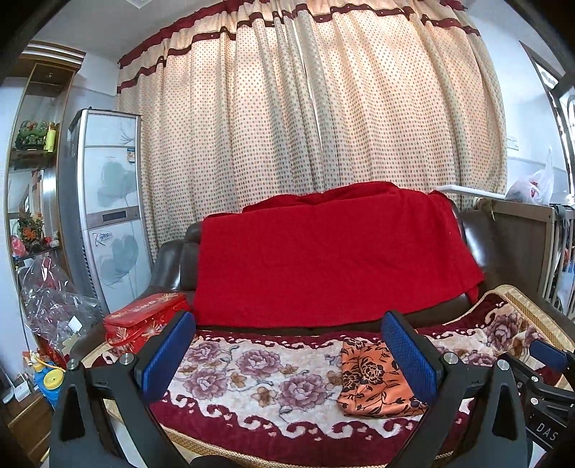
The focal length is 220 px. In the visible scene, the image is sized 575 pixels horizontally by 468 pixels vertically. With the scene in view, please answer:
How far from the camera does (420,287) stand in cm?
70.0

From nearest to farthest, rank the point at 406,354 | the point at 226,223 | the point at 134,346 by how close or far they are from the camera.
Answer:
the point at 406,354 < the point at 134,346 < the point at 226,223

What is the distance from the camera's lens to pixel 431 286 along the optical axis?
69.4 cm

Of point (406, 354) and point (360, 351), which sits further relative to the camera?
point (360, 351)

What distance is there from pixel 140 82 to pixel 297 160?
1.44m

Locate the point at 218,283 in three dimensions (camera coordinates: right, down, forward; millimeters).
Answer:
(-286, 162, 905)

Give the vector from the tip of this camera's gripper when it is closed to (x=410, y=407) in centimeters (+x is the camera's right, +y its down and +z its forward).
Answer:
(26.1, 30.0, 17.7)

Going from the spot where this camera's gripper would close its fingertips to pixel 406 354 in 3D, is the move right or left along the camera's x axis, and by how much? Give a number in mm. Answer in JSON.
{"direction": "right", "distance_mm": 60}

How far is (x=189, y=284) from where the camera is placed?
1.03m

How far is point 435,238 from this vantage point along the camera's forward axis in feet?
2.54

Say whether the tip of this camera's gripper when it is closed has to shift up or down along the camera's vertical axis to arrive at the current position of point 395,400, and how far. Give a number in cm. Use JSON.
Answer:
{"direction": "down", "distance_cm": 28.6}

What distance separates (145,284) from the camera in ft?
3.95

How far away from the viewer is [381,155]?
122.2 cm

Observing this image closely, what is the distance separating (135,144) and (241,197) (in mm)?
853

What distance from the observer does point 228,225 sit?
0.98 meters

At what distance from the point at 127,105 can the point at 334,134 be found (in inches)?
64.86

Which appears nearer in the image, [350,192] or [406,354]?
[406,354]

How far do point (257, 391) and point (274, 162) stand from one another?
3.636 ft

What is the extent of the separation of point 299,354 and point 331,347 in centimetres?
10.6

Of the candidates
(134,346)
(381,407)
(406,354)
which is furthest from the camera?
(134,346)

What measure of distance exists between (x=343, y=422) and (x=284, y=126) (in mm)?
1346

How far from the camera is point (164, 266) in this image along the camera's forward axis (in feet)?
3.66

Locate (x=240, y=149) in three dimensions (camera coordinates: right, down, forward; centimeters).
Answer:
(-25.9, -55.5, 115.8)

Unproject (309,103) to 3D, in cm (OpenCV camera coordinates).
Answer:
(14.7, -85.5, 111.2)

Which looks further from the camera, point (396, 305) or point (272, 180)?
point (272, 180)

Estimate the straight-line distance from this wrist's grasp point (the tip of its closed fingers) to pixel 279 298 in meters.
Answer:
0.71

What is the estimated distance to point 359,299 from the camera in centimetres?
74.7
